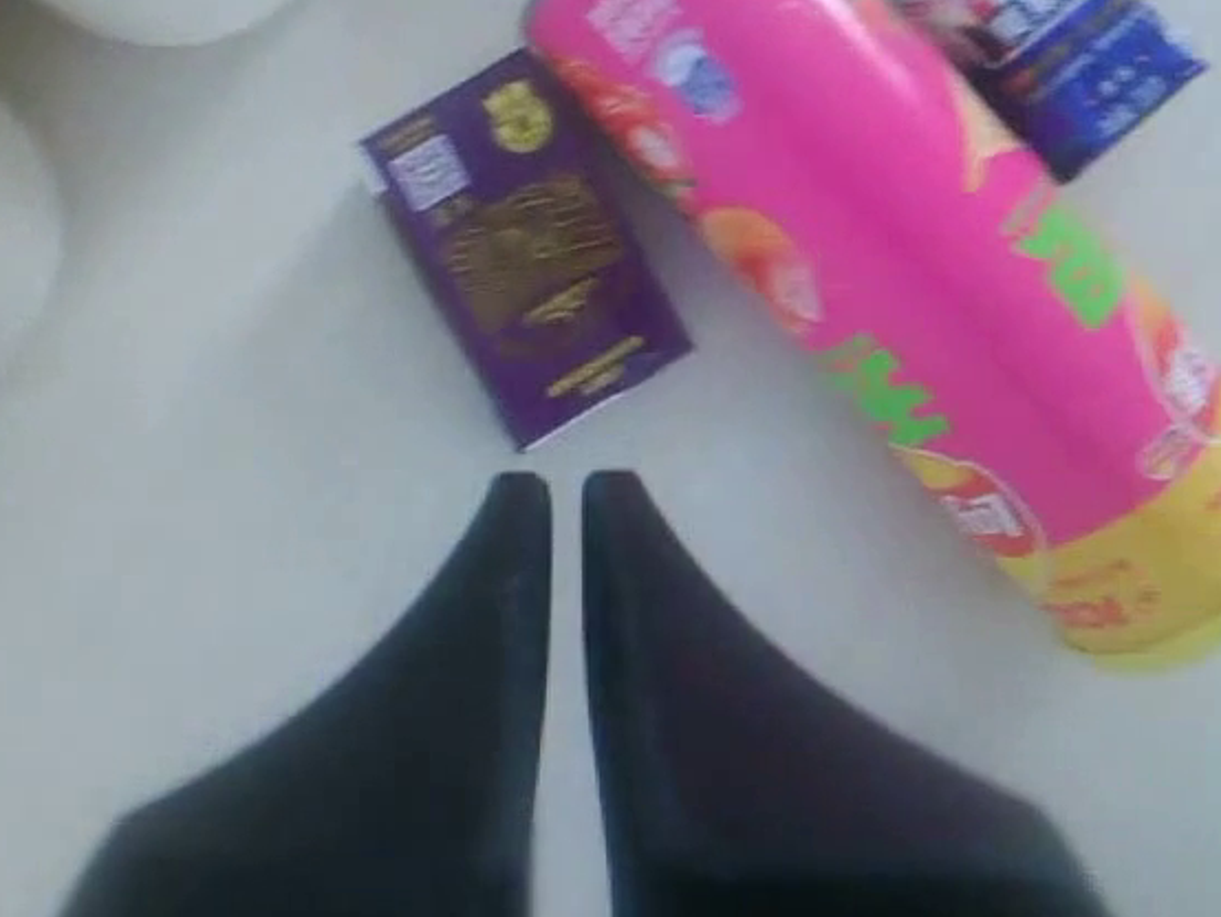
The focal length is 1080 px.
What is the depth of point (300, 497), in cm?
28.9
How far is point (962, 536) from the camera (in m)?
0.292
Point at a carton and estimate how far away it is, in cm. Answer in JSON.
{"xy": [1034, 3], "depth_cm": 25.1}
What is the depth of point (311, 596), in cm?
28.9
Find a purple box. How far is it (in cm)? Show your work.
Location: (523, 245)
Opposite edges: (443, 95), (611, 398)
Span in the image = √((611 − 443)² + (398 − 95)²) = 346 px
True span ≈ 8.3 cm
Distance = focal length × true span ÷ span in the image = 1080 × 8.3 ÷ 346 = 25.9 cm
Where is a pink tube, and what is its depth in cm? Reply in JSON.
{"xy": [902, 245], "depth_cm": 23.3}
